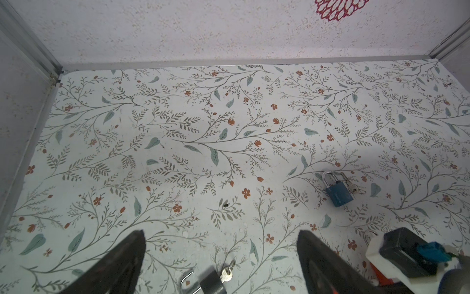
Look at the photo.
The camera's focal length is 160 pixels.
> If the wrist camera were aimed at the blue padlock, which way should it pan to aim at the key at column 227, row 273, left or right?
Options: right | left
left
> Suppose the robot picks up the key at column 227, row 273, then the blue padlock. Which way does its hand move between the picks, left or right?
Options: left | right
right
